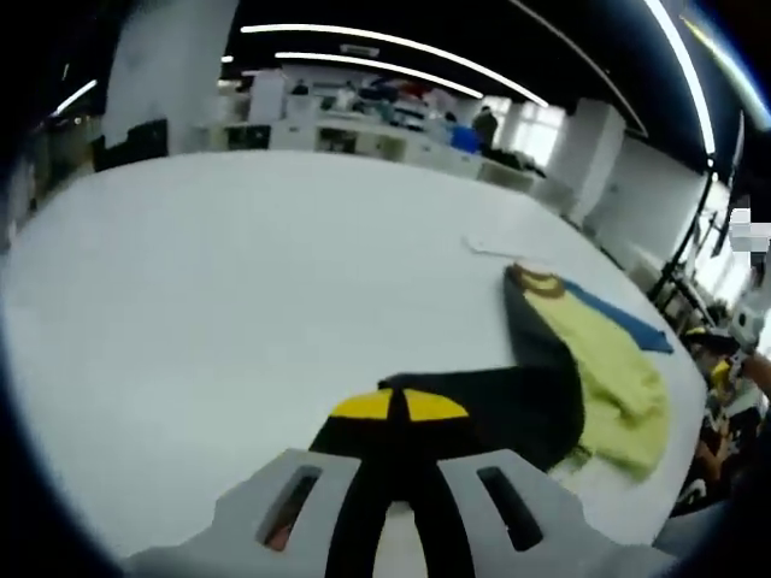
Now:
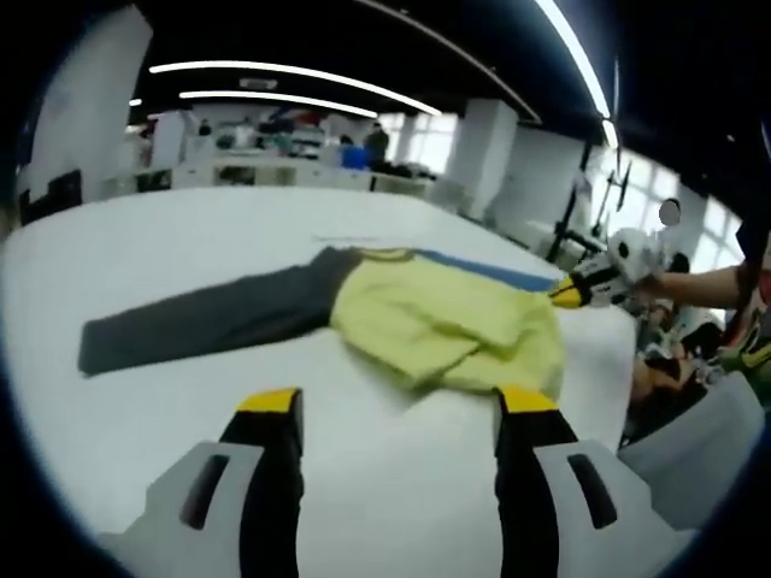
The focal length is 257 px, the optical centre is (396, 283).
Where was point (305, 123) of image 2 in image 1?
[408, 94]
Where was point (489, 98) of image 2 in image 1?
[600, 100]
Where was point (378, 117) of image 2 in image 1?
[484, 98]
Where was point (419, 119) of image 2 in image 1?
[526, 107]
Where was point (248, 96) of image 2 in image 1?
[350, 62]
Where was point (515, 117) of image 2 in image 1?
[623, 125]
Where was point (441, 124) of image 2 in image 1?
[547, 116]
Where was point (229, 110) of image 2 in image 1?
[328, 72]
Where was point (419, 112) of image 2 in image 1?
[527, 101]
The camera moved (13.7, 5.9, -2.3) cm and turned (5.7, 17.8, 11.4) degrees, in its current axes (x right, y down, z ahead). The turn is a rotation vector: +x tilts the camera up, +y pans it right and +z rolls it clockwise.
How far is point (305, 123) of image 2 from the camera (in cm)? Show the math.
Same point in image 1: (408, 94)
Lens distortion: too large to triangulate
Depth by eye ≈ 488.4 cm
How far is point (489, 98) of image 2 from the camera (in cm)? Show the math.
Same point in image 1: (600, 100)
Lens distortion: too large to triangulate
Depth by eye ≈ 348.8 cm
